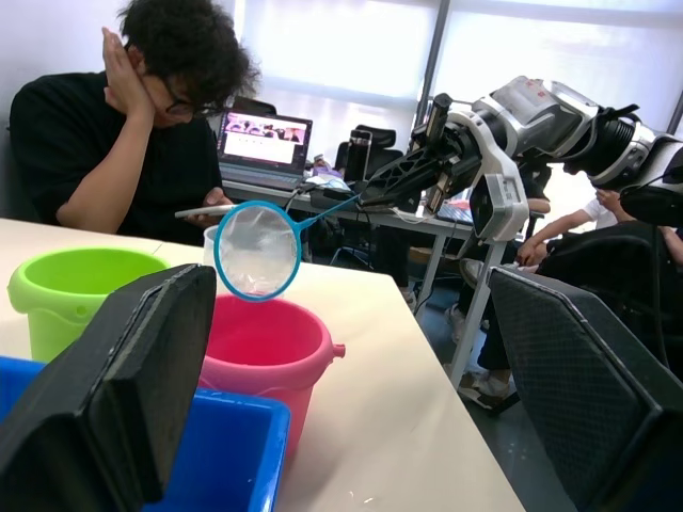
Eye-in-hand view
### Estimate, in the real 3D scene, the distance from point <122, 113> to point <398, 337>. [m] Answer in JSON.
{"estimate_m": 0.778}

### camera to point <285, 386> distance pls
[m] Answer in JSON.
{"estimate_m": 0.267}

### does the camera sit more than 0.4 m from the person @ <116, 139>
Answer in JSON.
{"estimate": true}

